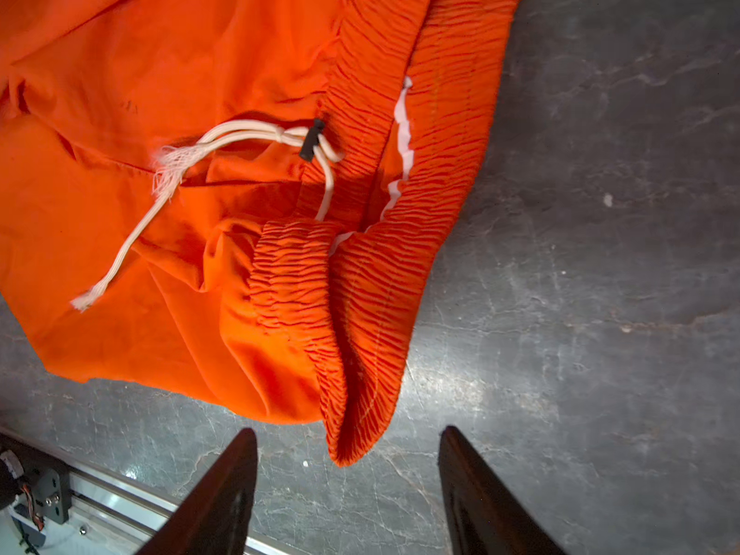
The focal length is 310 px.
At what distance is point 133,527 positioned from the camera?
0.321 meters

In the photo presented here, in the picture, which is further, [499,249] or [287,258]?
[499,249]

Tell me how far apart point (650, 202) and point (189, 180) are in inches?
11.32

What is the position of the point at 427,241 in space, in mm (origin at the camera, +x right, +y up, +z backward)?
(23, 14, -132)

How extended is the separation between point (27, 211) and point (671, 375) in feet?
1.650

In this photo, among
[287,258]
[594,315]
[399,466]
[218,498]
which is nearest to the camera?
[218,498]

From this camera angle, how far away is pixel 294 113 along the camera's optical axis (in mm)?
202

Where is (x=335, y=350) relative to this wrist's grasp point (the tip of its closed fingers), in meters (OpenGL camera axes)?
(-0.006, 0.018, -0.042)

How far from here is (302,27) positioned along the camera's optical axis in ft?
0.623

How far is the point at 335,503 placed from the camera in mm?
246

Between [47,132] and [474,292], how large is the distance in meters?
0.350

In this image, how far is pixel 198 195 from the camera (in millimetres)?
198

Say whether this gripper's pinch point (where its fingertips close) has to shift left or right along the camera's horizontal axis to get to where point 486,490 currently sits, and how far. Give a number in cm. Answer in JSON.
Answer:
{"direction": "right", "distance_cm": 3.4}

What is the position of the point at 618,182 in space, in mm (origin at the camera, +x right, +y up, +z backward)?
(127, 46, -170)

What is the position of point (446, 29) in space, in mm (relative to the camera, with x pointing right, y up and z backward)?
(38, 117, -157)

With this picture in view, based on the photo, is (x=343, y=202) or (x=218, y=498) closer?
(x=218, y=498)

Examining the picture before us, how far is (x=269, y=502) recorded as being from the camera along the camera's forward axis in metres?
0.265

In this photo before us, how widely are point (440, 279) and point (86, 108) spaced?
0.969ft

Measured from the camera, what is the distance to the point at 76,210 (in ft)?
0.844

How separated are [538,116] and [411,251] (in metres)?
0.111

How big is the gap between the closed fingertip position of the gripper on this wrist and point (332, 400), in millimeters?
52

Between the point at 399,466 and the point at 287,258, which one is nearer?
the point at 287,258

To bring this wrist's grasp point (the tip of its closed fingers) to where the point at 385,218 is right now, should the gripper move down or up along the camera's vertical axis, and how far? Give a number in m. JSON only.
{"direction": "up", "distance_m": 0.079}

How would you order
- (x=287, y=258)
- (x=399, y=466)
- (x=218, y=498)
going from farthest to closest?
(x=399, y=466) > (x=287, y=258) > (x=218, y=498)

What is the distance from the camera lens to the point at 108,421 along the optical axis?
310 millimetres

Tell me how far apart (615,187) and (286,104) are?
196 millimetres

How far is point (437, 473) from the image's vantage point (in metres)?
0.220
